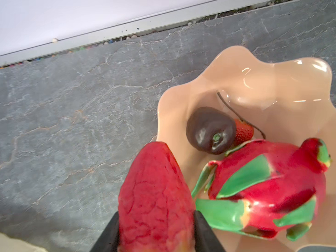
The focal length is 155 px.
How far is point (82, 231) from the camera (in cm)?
28.0
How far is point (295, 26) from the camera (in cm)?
23.9
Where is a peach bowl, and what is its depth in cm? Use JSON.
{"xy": [292, 77], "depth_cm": 18.7}
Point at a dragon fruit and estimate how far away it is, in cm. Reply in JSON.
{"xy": [268, 181], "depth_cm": 14.9}
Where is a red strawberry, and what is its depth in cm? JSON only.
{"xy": [155, 202], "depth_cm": 7.8}
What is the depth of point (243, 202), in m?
0.156
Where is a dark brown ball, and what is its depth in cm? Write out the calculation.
Position in the image: (208, 130)
Endpoints: (187, 123), (234, 137)
Span in the image = sqrt((234 - 187)**2 + (137 - 123)**2) = 49 px
Real span ~ 5.9 cm
Distance from the camera = focal length * real span / span in the image = 155 * 5.9 / 49 = 18.7 cm
